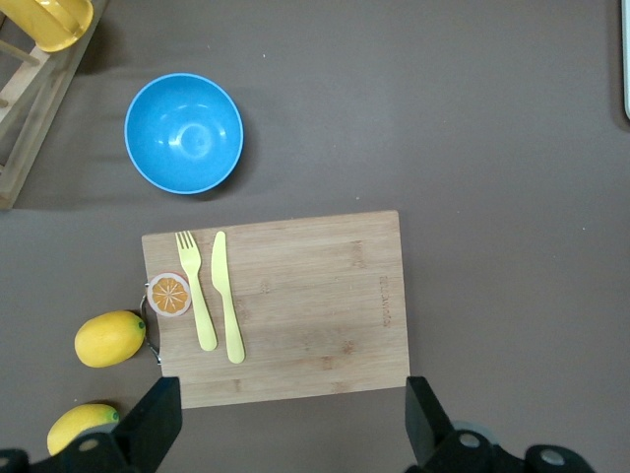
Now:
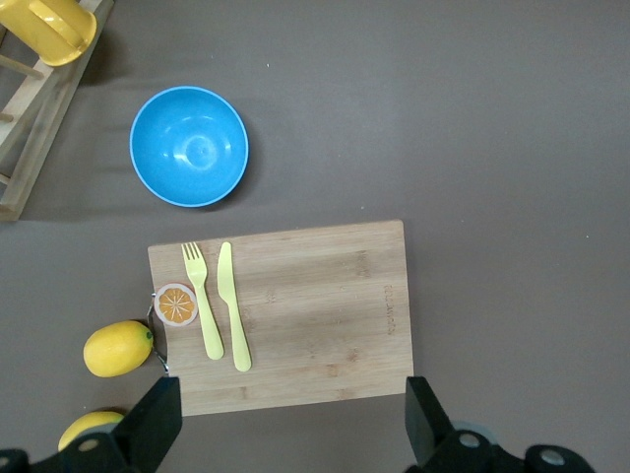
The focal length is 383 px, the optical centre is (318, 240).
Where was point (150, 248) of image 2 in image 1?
[144, 237]
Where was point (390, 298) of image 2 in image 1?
[385, 289]
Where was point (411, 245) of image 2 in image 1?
[407, 236]
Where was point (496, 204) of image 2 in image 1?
[492, 195]
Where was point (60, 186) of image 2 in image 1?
[55, 175]
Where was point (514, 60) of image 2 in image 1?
[509, 52]
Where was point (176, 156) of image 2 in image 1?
[171, 144]
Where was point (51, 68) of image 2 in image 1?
[47, 54]
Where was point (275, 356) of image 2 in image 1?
[268, 348]
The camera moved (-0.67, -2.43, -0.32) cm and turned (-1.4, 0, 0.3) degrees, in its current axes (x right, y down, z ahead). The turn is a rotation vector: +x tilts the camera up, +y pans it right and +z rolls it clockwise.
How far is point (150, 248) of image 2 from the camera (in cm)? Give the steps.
Same point in image 1: (144, 237)
Lens distortion: small
With the camera's turn undone = (144, 237) rotated by (1.4, 0, -0.3) degrees = (144, 229)
Parallax in y = 229 - 248 = -19 px
Pixels from centre = 229 - 240 = -11 px
Depth = (focal length * move down - pixels from centre * move ahead) / parallax = (383 * (-2.43) - (-11) * (-0.32)) / (-19) = (-930.69 - 3.52) / (-19) = -934.21 / (-19) = 49.2 cm
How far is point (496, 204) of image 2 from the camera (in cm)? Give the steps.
Same point in image 1: (492, 195)
Lens distortion: small
With the camera's turn undone = (492, 195) rotated by (1.4, 0, -0.3) degrees = (492, 185)
Parallax in y = 185 - 204 = -19 px
Pixels from centre = 185 - 240 = -55 px
Depth = (focal length * move down - pixels from centre * move ahead) / parallax = (383 * (-2.43) - (-55) * (-0.32)) / (-19) = (-930.69 - 17.6) / (-19) = -948.29 / (-19) = 49.9 cm
